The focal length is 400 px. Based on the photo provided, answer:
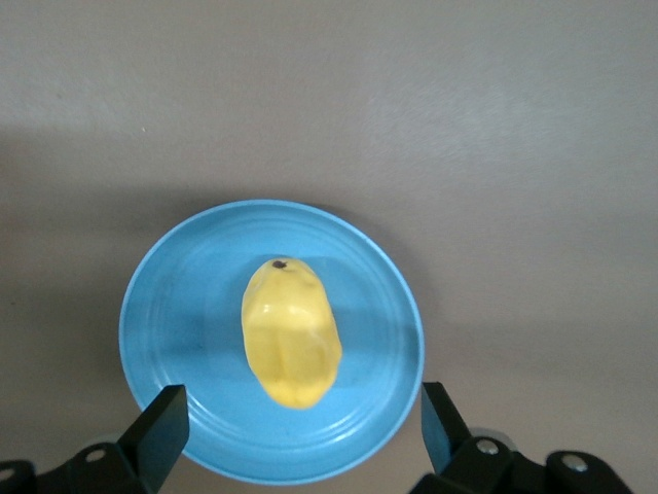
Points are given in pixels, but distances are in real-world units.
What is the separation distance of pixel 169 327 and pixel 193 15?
201 mm

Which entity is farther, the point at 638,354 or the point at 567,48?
the point at 638,354

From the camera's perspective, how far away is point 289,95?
247 millimetres

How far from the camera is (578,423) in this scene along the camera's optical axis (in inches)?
10.95

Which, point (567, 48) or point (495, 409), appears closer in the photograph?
point (567, 48)

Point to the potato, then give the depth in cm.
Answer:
[292, 330], 20.9 cm

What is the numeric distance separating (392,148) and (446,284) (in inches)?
3.78

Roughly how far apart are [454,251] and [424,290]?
33mm

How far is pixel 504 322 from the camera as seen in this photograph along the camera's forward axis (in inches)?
10.52

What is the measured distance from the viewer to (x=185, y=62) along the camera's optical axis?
24.6 cm

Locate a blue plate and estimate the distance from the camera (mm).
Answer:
(175,310), 270 mm

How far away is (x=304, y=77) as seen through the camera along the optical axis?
244 millimetres

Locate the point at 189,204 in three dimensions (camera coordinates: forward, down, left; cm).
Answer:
(26.4, -2.9, 9.4)

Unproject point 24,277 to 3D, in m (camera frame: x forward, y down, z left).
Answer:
(0.281, 0.020, 0.219)

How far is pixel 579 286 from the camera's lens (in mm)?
260

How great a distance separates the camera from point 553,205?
0.251 metres

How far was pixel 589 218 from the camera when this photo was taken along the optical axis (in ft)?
0.823

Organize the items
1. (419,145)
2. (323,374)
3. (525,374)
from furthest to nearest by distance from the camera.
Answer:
(525,374) → (419,145) → (323,374)

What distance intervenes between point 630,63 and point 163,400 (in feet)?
0.984
